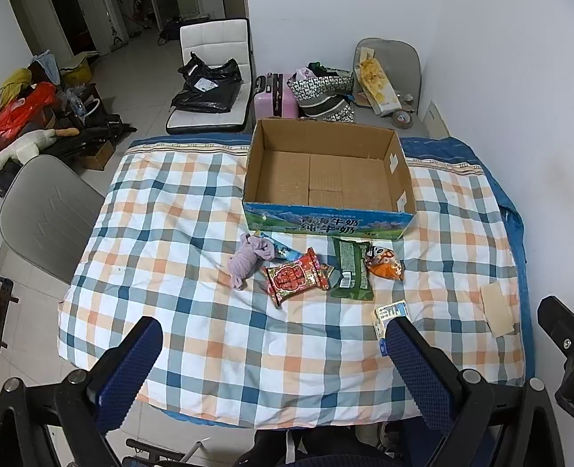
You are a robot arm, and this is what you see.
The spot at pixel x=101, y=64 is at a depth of 267 centimeters.
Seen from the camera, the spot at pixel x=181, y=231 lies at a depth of 55 centimeters.
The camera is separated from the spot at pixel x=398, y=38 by 106 centimeters.
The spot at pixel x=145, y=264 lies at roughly 51 centimeters from the camera.
